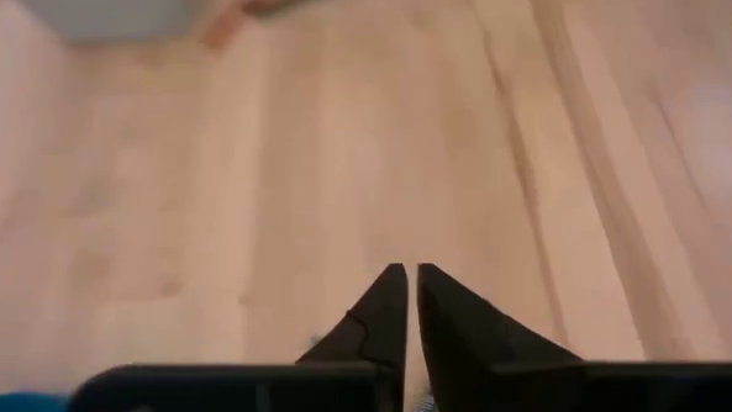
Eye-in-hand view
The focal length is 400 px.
the point at (358,16) compared to the point at (625,110), nearer: the point at (625,110)
lens-to-point at (374,95) distance: 322 millimeters
sensor-to-point at (179,307) distance: 258 millimeters
depth reading for the point at (604,279): 248 millimeters
the point at (374,95) / the point at (179,307) distance: 210 millimeters
distance between the point at (625,110) and the point at (67,61): 471 millimeters
the point at (67,61) distance to camera: 360 millimeters
